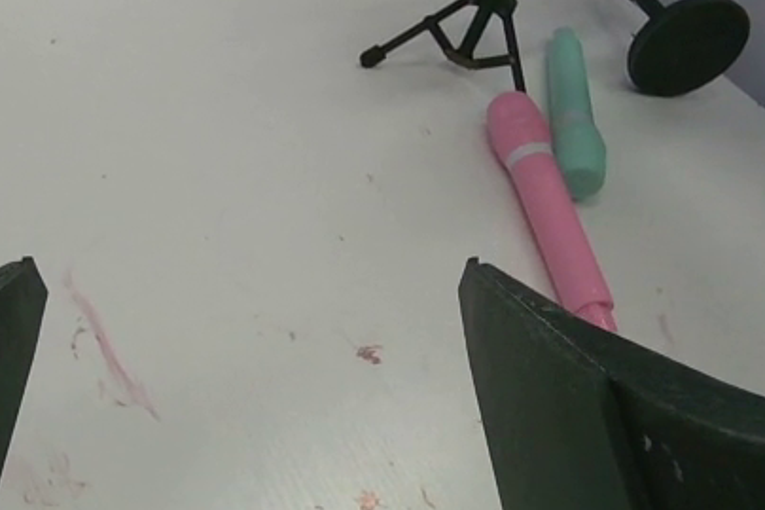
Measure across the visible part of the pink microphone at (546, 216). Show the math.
Actual size ≈ 3.6 cm
Endpoints: (531, 223), (575, 206)
Size in pixels = √((575 - 531)² + (223 - 206)²) = 47 px
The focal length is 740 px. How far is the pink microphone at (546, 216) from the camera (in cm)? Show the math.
Distance = focal length × actual size / size in pixels = 740 × 3.6 / 47 = 56.7 cm
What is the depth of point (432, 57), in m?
0.695
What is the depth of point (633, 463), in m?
0.078
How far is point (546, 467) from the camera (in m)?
0.104
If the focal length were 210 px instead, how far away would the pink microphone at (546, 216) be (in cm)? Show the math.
Distance = focal length × actual size / size in pixels = 210 × 3.6 / 47 = 16.1 cm
